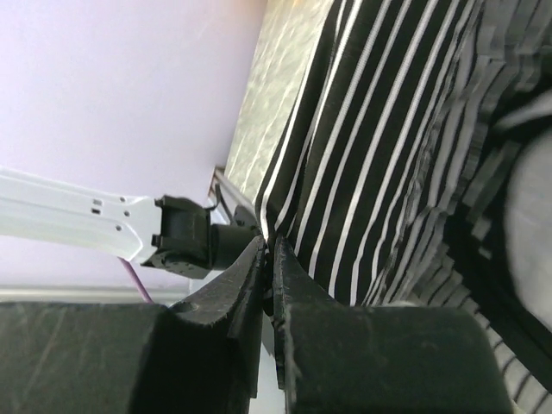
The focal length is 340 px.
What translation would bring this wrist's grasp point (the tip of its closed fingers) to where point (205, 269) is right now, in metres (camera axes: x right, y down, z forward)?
(-0.089, 0.061, 0.268)

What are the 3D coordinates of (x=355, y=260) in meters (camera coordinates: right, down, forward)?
(0.032, 0.024, 0.150)

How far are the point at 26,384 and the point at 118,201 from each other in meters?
0.370

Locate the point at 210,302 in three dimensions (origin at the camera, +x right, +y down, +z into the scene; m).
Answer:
(-0.017, 0.023, 0.080)

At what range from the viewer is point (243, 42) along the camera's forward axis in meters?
0.650

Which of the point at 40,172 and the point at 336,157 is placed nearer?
the point at 336,157

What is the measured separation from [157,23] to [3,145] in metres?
0.333

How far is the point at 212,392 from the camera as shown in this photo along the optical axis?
0.064 meters

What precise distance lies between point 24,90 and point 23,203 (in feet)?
1.197

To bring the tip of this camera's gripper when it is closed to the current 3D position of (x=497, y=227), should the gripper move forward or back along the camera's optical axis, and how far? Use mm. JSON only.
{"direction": "forward", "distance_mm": 47}

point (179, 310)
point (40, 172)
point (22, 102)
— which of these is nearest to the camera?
point (179, 310)

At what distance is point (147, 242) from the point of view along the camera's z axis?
0.368 m

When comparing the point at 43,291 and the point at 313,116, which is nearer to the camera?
the point at 313,116

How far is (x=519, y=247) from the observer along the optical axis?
184 mm

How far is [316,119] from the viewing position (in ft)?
0.459

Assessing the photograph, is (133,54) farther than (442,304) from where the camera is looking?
Yes

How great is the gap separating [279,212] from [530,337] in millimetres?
148

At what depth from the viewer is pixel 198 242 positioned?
0.405 meters

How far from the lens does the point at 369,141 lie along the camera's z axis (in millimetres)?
137

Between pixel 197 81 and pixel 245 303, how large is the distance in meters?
0.630

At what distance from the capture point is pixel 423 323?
0.033m

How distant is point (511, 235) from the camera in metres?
0.189

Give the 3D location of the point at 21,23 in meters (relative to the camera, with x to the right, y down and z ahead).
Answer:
(-0.406, -0.282, 0.522)

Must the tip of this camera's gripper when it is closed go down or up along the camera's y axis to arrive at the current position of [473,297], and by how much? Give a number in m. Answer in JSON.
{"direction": "down", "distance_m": 0.037}

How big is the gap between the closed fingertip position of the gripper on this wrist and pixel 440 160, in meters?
0.134

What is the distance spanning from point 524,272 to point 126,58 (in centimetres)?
64.7

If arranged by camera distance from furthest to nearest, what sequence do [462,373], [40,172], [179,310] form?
1. [40,172]
2. [179,310]
3. [462,373]
